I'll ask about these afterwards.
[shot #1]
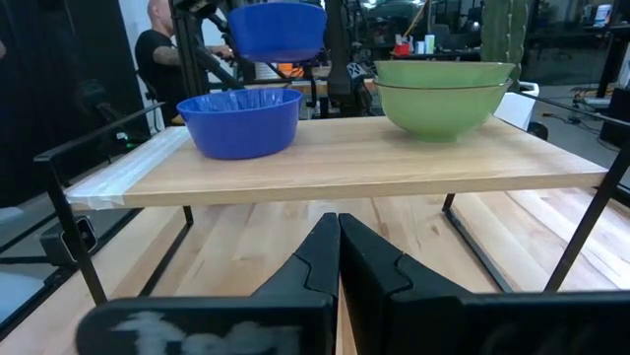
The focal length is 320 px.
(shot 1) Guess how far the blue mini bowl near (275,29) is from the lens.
34.4 centimeters.

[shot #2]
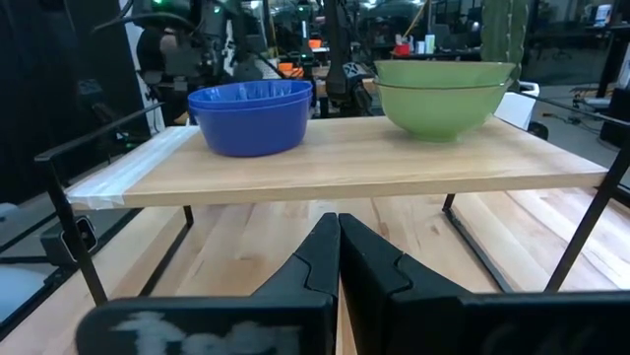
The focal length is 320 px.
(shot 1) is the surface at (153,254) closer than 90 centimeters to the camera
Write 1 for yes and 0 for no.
1

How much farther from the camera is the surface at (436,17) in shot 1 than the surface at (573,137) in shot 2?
102.2 centimeters.

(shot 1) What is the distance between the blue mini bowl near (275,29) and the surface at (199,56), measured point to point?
40.3 centimeters.

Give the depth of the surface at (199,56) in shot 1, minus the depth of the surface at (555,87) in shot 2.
-291.2 centimeters.

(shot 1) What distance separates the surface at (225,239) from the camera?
42.3 centimeters.

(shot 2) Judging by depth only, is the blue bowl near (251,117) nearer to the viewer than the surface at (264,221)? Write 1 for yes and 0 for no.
1

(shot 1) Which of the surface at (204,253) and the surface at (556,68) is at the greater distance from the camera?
The surface at (556,68).

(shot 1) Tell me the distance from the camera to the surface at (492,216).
43.3 centimeters.

